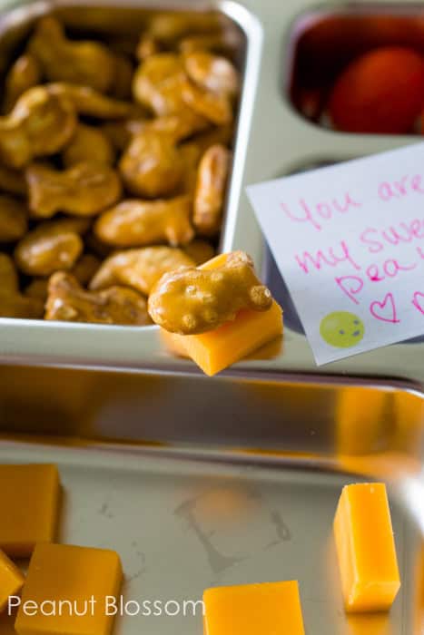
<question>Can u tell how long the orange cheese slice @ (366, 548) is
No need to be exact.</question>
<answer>2 centimetres</answer>
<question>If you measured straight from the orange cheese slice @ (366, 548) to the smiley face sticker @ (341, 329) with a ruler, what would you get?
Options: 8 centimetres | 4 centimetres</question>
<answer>4 centimetres</answer>
